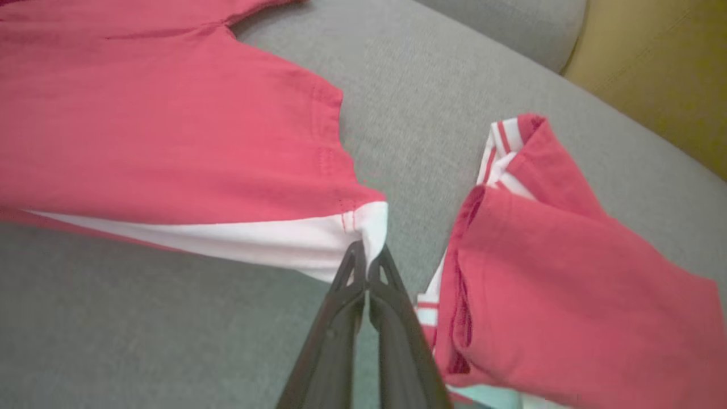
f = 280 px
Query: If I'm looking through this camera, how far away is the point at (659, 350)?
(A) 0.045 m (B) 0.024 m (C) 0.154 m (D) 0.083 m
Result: C
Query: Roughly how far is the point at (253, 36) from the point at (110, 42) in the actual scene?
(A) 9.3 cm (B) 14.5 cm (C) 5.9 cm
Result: A
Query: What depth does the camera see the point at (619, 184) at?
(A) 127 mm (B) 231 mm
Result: B
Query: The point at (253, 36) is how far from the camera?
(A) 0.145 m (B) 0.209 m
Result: B
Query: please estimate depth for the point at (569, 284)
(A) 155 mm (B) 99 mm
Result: A
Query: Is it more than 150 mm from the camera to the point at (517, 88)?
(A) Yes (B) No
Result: A
